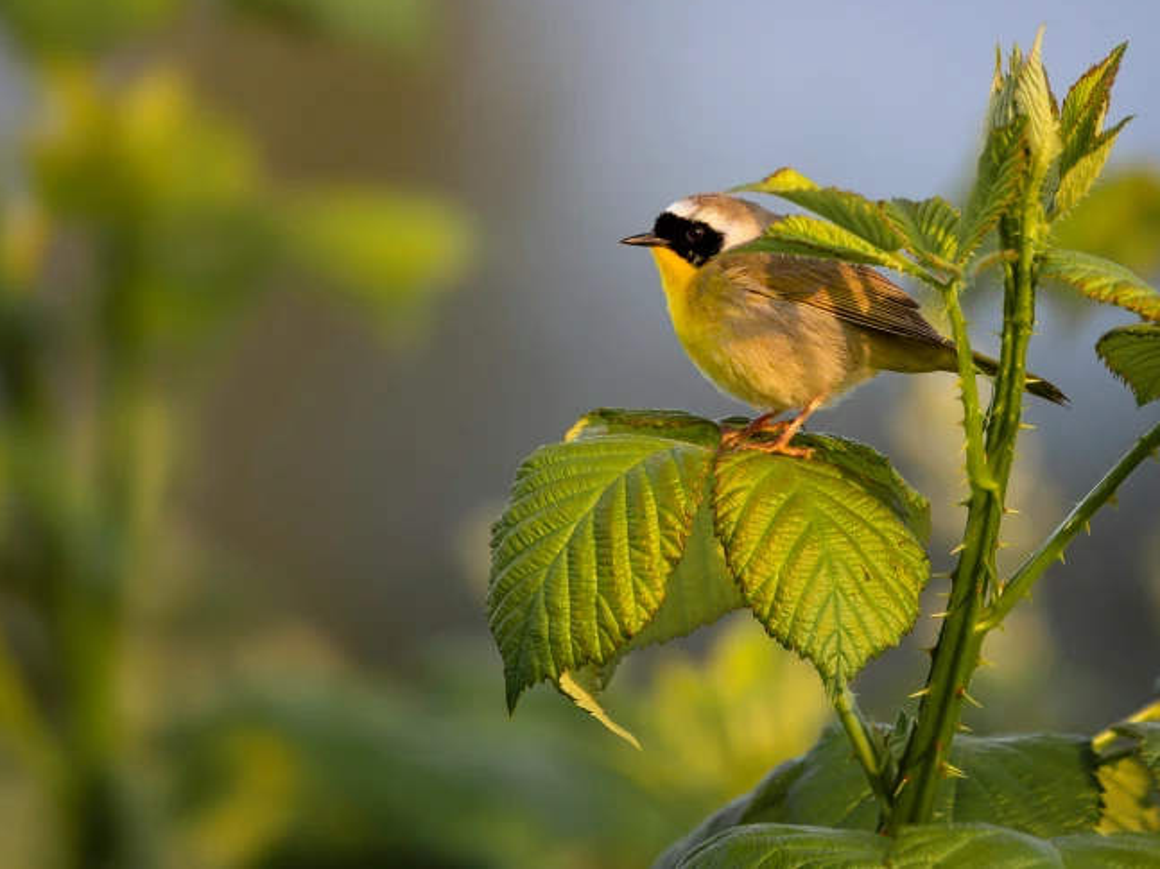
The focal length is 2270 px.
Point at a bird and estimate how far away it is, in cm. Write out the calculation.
Position in the image: (786, 319)
Opposite edges: (621, 240), (1065, 405)
Size in pixels = sqrt((1065 - 621)**2 + (405 - 240)**2) = 474 px
Real size ~ 11.5 cm
Depth = focal length * real size / size in pixels = 2270 * 11.5 / 474 = 55.1 cm
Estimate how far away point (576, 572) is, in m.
0.360
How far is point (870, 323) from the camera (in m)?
0.541
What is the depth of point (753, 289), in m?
0.555
